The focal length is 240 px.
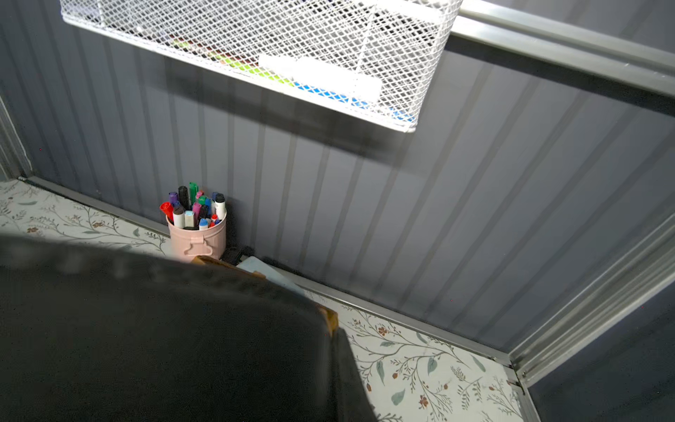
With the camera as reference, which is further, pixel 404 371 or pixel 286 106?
pixel 404 371

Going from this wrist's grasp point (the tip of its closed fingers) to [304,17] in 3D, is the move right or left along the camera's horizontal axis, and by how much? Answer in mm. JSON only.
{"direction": "left", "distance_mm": 22}

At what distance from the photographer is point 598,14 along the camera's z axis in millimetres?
248

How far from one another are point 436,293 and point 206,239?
43.2 centimetres

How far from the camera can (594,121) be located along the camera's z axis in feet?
0.94

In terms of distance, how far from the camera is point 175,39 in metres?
0.25

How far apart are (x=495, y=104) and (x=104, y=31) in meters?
0.46

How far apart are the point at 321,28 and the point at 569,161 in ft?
1.15

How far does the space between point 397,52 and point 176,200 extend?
381 millimetres

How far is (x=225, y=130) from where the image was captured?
16.17 inches

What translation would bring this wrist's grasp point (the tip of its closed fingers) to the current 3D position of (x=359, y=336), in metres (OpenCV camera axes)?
(0.059, 0.169, 0.336)

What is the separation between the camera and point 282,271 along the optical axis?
510mm

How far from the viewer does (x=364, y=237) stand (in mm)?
440

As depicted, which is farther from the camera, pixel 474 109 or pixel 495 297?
pixel 495 297

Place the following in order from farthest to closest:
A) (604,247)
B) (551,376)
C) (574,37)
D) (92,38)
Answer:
(551,376), (92,38), (604,247), (574,37)

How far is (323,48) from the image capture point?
231mm

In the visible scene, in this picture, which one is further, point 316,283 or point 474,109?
point 316,283

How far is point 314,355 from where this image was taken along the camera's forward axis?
73 millimetres

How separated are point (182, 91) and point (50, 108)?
333 millimetres

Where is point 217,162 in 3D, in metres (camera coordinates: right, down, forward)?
(-0.204, -0.078, 0.443)

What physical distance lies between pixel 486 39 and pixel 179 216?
1.525 ft

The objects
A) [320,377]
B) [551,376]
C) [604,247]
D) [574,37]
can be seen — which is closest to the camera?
[320,377]

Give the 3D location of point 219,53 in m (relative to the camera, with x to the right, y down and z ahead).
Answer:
(-0.110, -0.146, 0.242)

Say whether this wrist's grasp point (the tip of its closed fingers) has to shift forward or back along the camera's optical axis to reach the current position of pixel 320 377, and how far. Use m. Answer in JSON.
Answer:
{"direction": "back", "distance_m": 0.027}

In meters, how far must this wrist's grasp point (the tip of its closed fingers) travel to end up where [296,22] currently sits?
0.26

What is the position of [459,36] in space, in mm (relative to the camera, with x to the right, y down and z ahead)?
(150, -180, 266)

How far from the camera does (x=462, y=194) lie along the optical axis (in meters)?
0.36
